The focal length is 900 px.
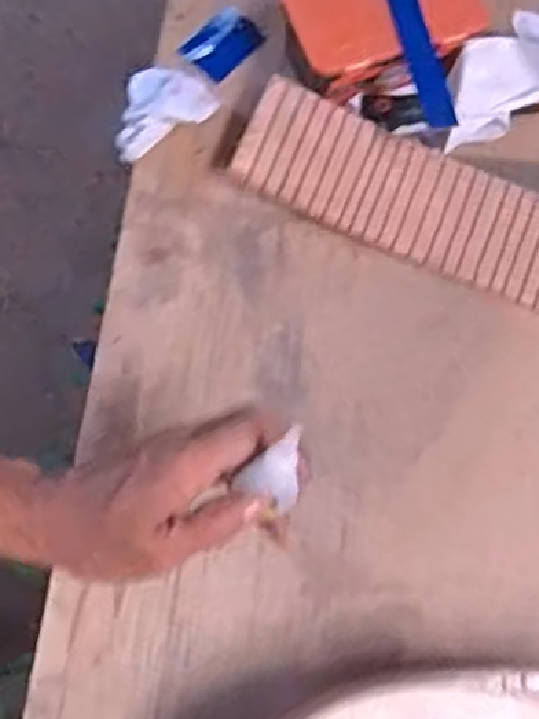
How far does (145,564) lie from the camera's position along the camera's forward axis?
1.572 ft

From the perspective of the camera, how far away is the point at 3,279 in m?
1.518

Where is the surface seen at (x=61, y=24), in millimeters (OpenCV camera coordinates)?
(-378, -610, 1600)

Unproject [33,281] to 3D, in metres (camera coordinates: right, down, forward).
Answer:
(-0.405, -0.135, 1.526)

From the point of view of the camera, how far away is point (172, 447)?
476mm

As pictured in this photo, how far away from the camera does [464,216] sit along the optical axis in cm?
68.8

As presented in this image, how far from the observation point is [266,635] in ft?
1.994

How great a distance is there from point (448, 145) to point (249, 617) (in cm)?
38.6

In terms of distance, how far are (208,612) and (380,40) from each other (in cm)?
42.7

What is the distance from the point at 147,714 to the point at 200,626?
63mm

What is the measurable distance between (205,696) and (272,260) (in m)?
0.309

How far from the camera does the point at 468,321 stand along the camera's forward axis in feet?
2.202

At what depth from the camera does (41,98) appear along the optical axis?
1.565m

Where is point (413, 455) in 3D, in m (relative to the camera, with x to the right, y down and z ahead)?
(0.101, 0.068, 0.643)

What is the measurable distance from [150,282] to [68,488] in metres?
0.231

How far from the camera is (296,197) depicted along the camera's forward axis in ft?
2.212

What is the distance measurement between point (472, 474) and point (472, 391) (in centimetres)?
6.1

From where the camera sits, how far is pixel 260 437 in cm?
47.1
